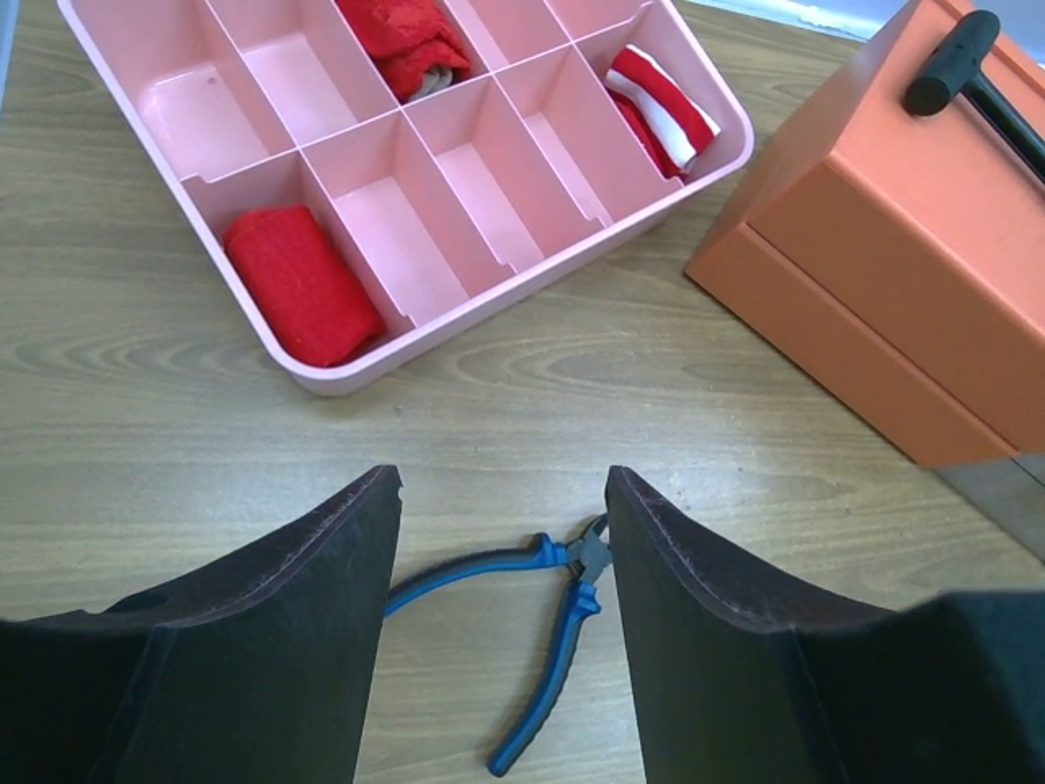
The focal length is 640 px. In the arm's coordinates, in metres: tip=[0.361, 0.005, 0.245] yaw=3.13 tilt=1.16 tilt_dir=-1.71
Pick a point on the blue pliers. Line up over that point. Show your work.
Blue pliers: pixel (585, 556)
Going straight down, the gripper lands at: (404, 538)
Error right in the picture ≈ 0.101 m
Error up in the picture ≈ -0.010 m
Picture right, in the arm's axes = (cos(yaw), sin(yaw)) = (cos(3.13), sin(3.13)) = (-1.000, 0.012)
Picture up, in the arm's axes = (-sin(yaw), cos(yaw)) = (-0.012, -1.000)
Move = error right × picture right + error up × picture up = 0.101 × (-1.000, 0.012) + (-0.010) × (-0.012, -1.000) = (-0.101, 0.011) m
New position = tip + move = (0.361, 0.005) + (-0.101, 0.011) = (0.260, 0.016) m
Length of the move = √((-0.101)² + 0.011²) = 0.102 m
Lined up before moving (within 0.02 m)? 0.102 ≥ 0.02, so no
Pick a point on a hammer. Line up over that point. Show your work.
Hammer: pixel (952, 72)
Going straight down, the gripper lands at: (404, 538)
Error right in the picture ≈ 0.242 m
Error up in the picture ≈ 0.220 m
Picture right, in the arm's axes = (cos(yaw), sin(yaw)) = (cos(3.13), sin(3.13)) = (-1.000, 0.012)
Picture up, in the arm's axes = (-sin(yaw), cos(yaw)) = (-0.012, -1.000)
Move = error right × picture right + error up × picture up = 0.242 × (-1.000, 0.012) + 0.220 × (-0.012, -1.000) = (-0.245, -0.217) m
New position = tip + move = (0.361, 0.005) + (-0.245, -0.217) = (0.116, -0.212) m
Length of the move = √((-0.245)² + (-0.217)²) = 0.327 m
Lined up before moving (within 0.02 m)? 0.327 ≥ 0.02, so no
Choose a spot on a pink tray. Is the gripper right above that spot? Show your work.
Pink tray: pixel (454, 232)
Going straight down, the gripper lands at: (404, 538)
Error right in the picture ≈ 0.015 m
Error up in the picture ≈ 0.168 m
Picture right, in the arm's axes = (cos(yaw), sin(yaw)) = (cos(3.13), sin(3.13)) = (-1.000, 0.012)
Picture up, in the arm's axes = (-sin(yaw), cos(yaw)) = (-0.012, -1.000)
Move = error right × picture right + error up × picture up = 0.015 × (-1.000, 0.012) + 0.168 × (-0.012, -1.000) = (-0.017, -0.168) m
New position = tip + move = (0.361, 0.005) + (-0.017, -0.168) = (0.344, -0.163) m
Length of the move = √((-0.017)² + (-0.168)²) = 0.169 m
Lined up (within 0.02 m)? 0.169 ≥ 0.02, so no
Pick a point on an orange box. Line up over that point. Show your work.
Orange box: pixel (876, 244)
Going straight down, the gripper lands at: (404, 538)
Error right in the picture ≈ 0.225 m
Error up in the picture ≈ 0.147 m
Picture right, in the arm's axes = (cos(yaw), sin(yaw)) = (cos(3.13), sin(3.13)) = (-1.000, 0.012)
Picture up, in the arm's axes = (-sin(yaw), cos(yaw)) = (-0.012, -1.000)
Move = error right × picture right + error up × picture up = 0.225 × (-1.000, 0.012) + 0.147 × (-0.012, -1.000) = (-0.227, -0.144) m
New position = tip + move = (0.361, 0.005) + (-0.227, -0.144) = (0.134, -0.139) m
Length of the move = √((-0.227)² + (-0.144)²) = 0.269 m
Lined up before moving (within 0.02 m)? 0.269 ≥ 0.02, so no
